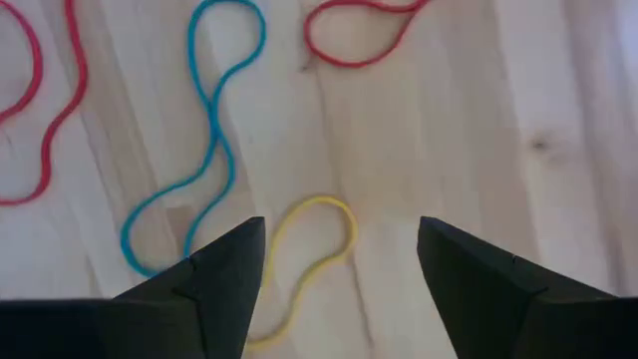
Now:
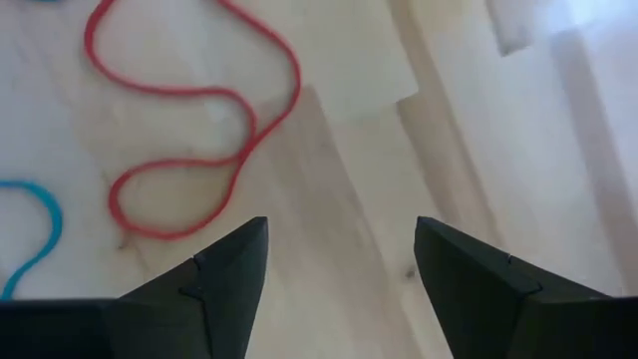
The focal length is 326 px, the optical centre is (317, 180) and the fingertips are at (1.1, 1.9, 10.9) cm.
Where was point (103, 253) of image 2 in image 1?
[289, 73]
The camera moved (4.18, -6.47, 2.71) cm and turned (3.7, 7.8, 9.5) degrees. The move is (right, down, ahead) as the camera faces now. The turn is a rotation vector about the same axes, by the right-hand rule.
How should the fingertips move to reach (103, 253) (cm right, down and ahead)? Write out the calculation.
Same point in image 1: (289, 73)
Lens distortion: small
With the camera's turn undone = (289, 73) rotated by (-3.7, -7.8, -9.5) degrees = (229, 103)
Parallax in y = 103 − 253 = -150 px
Pixels from centre = 103 − 180 = -77 px
Depth = (focal length × move down − pixels from centre × move ahead) ÷ parallax = (326 × (-6.47) − (-77) × 2.71) ÷ (-150) = (-2109.22 − (-208.67)) ÷ (-150) = -1900.55 ÷ (-150) = 12.7 cm
Right of the camera ≈ -8.5 cm
Down from the camera ≈ 2.9 cm
From the fingertips = (right, down, depth) − fingertips = (-8.5, 2.9, 12.7) − (1.1, 1.9, 10.9) = (-9.6, 1.0, 1.8) cm
Would the fingertips close on that exact spot? no
